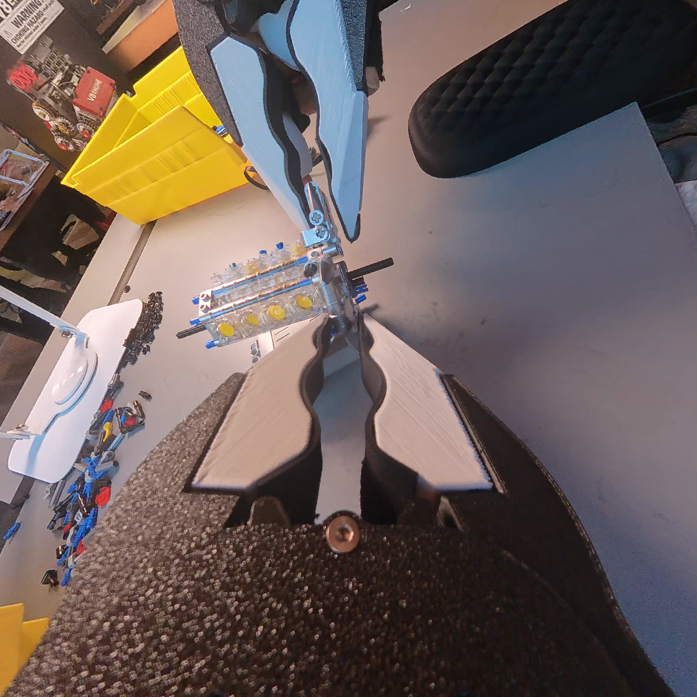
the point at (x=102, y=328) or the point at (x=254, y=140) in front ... the point at (x=254, y=140)
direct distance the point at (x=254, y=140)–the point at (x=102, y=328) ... 15.3 inches
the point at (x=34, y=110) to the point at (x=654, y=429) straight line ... 30.9 inches
